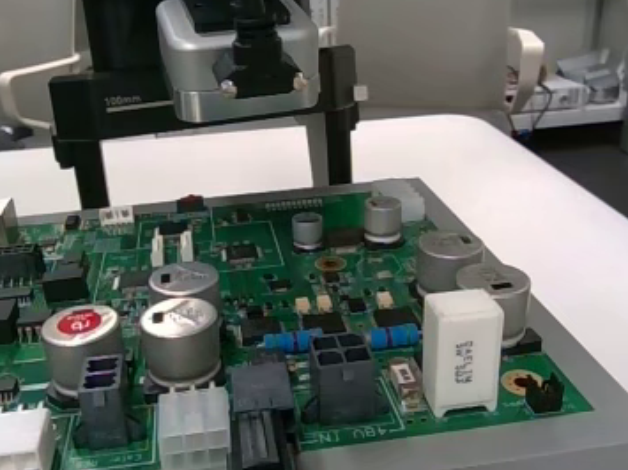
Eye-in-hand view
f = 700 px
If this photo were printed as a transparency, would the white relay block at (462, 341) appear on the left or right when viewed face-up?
Right.
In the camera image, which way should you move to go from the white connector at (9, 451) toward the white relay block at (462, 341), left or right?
Right.
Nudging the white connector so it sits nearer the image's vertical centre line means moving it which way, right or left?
Right.
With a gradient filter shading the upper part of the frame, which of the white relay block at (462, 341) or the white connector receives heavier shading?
The white relay block.
